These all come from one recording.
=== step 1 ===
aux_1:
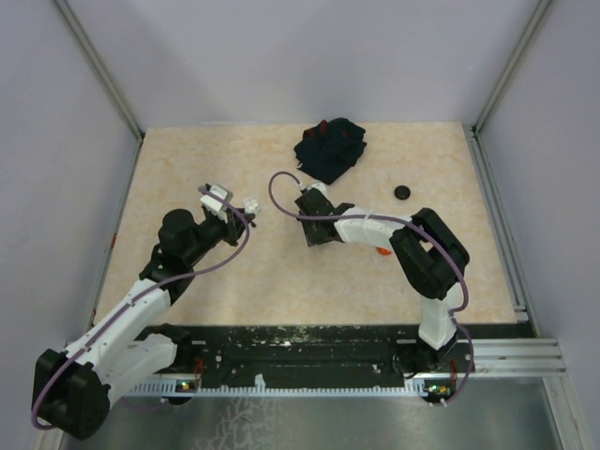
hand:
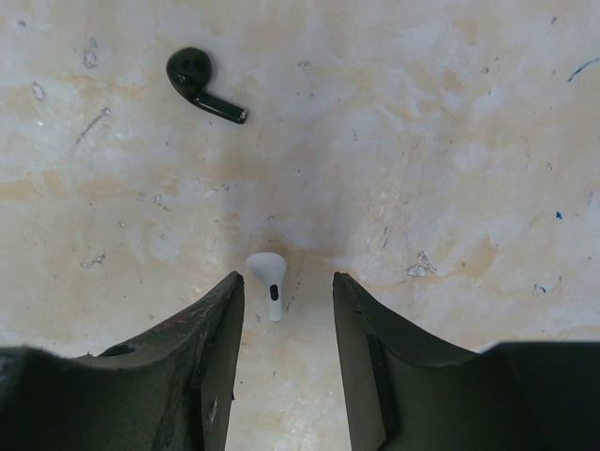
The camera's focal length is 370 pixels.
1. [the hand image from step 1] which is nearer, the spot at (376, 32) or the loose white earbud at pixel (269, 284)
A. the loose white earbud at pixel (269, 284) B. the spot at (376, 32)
B. the spot at (376, 32)
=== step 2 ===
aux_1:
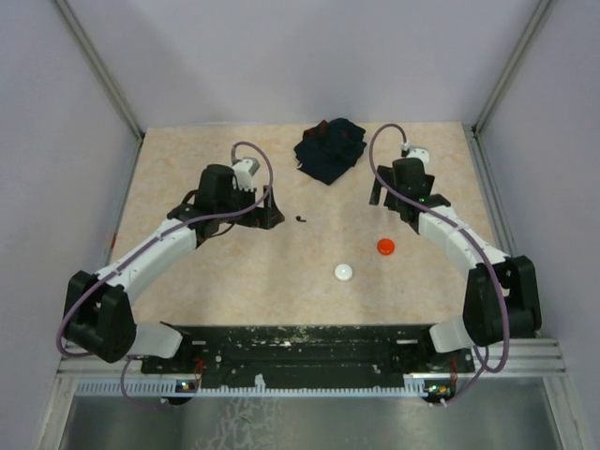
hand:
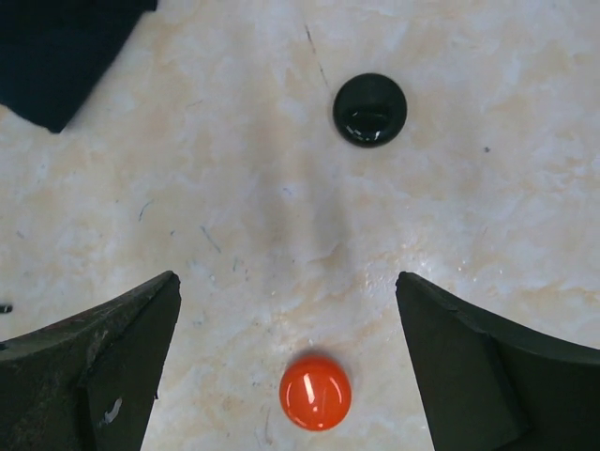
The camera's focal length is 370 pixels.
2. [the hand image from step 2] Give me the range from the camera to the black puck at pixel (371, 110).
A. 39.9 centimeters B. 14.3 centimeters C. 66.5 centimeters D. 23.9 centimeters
D. 23.9 centimeters
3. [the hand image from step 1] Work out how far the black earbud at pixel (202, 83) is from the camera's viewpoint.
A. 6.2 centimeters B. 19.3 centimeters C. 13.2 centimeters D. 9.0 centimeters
C. 13.2 centimeters
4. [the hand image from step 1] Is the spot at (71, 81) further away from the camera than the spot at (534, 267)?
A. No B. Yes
A. No
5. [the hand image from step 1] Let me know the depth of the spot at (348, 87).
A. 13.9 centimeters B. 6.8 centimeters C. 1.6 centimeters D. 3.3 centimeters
A. 13.9 centimeters
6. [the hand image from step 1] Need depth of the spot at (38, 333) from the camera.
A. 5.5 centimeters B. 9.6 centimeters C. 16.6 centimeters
C. 16.6 centimeters
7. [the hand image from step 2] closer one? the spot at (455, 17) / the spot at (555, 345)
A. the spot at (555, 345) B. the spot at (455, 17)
A. the spot at (555, 345)
